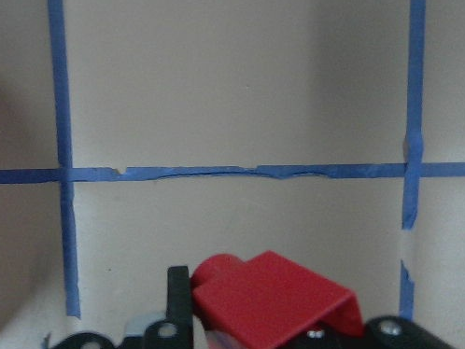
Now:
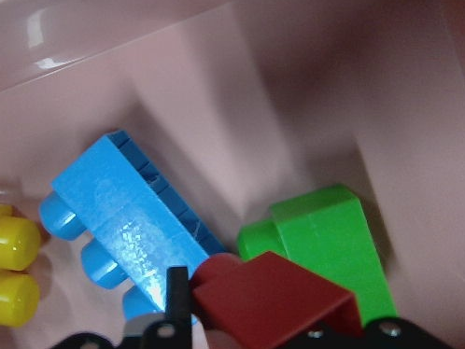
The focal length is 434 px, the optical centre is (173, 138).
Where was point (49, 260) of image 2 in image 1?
out of view
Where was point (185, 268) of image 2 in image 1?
on the gripper
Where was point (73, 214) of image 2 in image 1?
out of view
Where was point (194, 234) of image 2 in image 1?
out of view
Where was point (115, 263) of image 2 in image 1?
out of view
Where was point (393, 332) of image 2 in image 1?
on the gripper
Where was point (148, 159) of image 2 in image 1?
out of view
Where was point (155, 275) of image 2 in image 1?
out of view
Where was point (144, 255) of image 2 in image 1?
out of view
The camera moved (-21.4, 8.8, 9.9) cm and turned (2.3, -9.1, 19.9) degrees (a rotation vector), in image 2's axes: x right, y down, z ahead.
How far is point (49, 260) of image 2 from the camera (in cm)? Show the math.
In image 1: out of view, so can't triangulate
Depth by eye: about 24.8 cm
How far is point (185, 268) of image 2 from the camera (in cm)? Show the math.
In image 1: it moves with the camera, so can't triangulate
Depth by eye: about 15.6 cm
